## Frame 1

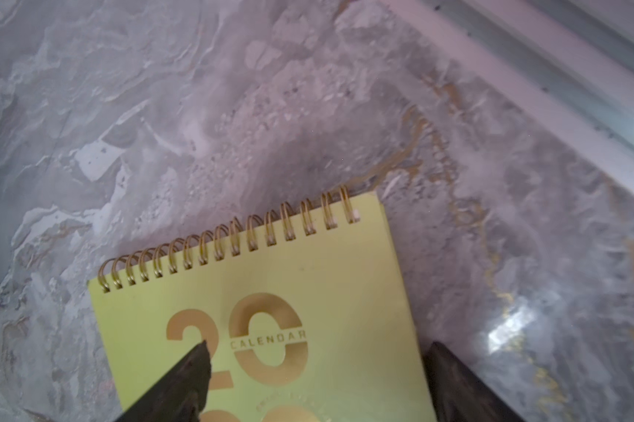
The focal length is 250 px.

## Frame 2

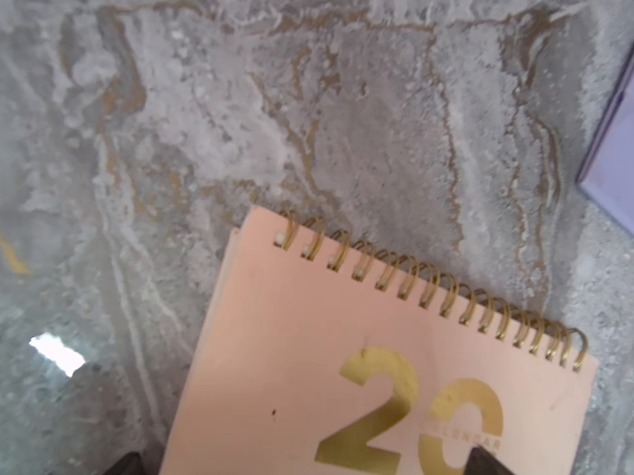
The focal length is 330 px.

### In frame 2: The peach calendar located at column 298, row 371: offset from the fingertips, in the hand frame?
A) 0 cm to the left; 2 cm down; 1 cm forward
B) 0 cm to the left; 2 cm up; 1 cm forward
B

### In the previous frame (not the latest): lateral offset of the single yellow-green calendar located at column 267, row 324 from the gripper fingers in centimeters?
2 cm to the left

